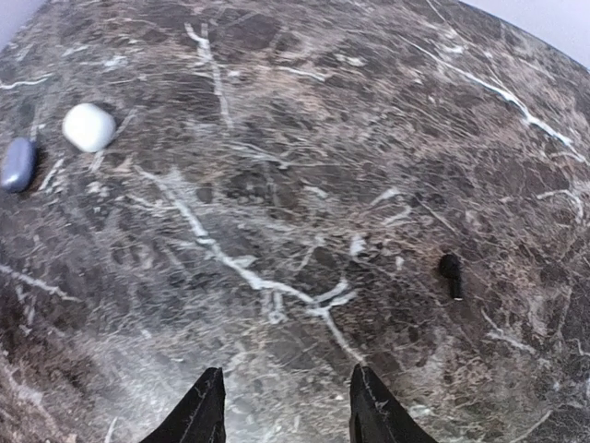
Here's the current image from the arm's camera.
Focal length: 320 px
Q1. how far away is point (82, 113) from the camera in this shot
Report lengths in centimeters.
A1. 24.2 centimeters

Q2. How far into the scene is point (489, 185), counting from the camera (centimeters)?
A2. 20.7 centimeters

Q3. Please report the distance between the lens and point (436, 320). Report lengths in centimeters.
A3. 18.5 centimeters

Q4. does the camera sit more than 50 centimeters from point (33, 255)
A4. no

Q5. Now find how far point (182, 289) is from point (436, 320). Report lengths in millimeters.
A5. 173 millimeters

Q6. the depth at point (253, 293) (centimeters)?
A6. 20.3 centimeters

